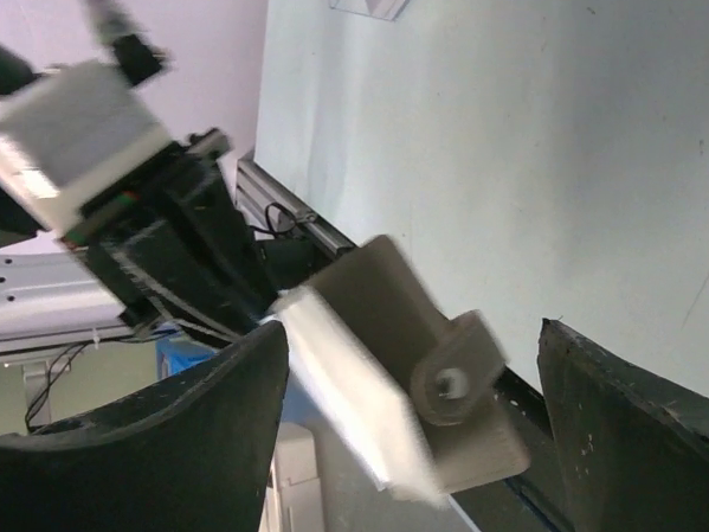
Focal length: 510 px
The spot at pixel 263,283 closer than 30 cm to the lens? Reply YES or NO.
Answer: YES
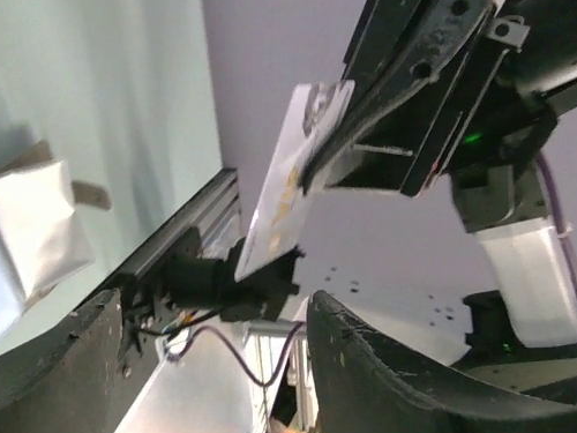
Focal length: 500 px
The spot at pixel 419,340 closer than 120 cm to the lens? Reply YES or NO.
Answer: YES
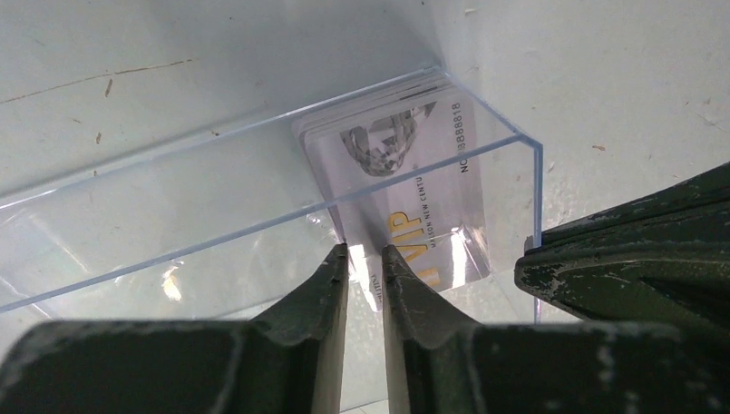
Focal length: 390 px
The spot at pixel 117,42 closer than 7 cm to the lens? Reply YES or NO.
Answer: NO
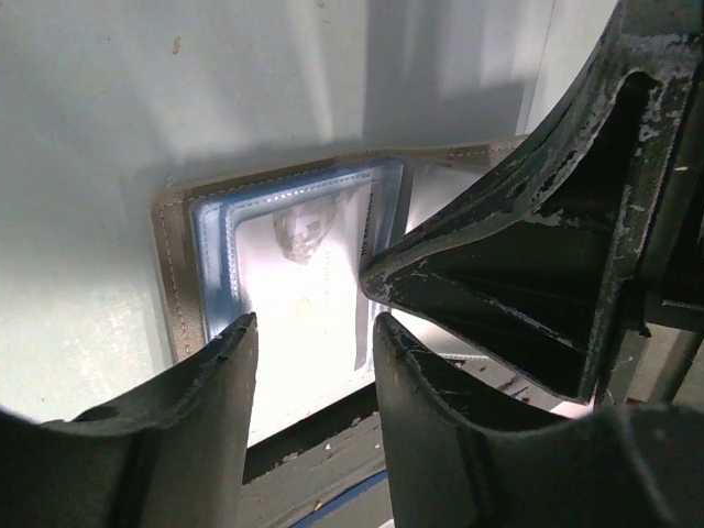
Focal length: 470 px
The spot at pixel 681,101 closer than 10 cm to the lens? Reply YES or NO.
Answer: YES
